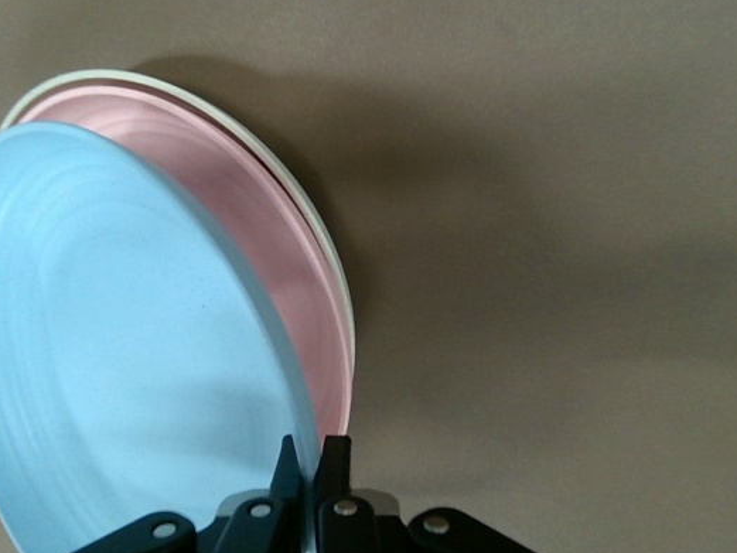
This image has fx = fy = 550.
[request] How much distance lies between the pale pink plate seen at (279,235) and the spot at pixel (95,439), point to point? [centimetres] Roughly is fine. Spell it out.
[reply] thirteen centimetres
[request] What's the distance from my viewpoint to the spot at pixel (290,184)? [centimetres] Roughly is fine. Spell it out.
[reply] twenty centimetres
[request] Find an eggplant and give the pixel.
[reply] can't see any eggplant
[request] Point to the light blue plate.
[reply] (108,350)
